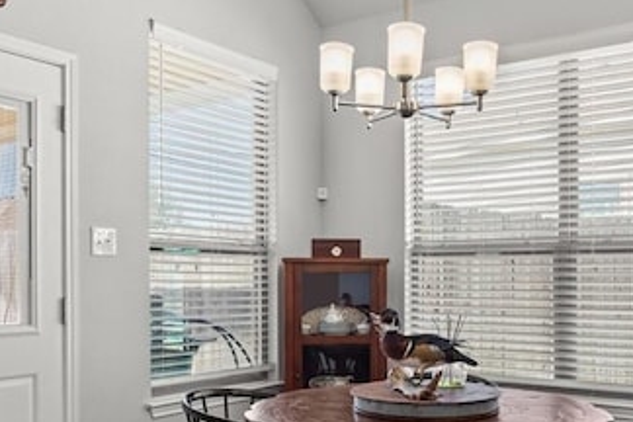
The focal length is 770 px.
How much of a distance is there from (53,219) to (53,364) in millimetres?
613

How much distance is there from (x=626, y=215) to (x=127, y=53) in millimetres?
2505

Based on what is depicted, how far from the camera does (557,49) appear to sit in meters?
4.00

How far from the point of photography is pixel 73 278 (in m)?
3.39

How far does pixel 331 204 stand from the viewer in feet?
15.8

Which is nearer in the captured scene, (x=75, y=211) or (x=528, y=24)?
(x=75, y=211)

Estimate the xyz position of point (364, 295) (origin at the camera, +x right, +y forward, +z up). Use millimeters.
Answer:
(269, 4262, -476)

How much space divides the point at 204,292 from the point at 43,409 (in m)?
1.10

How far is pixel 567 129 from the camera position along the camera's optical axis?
156 inches

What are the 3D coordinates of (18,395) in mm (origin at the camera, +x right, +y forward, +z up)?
(-1210, 3151, -755)

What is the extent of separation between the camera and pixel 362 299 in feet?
14.0

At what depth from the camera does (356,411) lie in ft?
8.08

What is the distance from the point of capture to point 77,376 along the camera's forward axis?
133 inches

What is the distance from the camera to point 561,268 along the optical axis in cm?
394

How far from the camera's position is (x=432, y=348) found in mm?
2610

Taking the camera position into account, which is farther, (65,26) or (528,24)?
(528,24)

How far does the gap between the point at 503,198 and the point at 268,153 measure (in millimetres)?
1367

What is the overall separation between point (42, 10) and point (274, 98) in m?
1.52

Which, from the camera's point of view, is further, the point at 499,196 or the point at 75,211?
the point at 499,196

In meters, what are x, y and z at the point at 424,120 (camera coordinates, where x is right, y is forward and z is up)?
(0.63, 4.47, 0.51)

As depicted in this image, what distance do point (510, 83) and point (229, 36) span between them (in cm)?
154
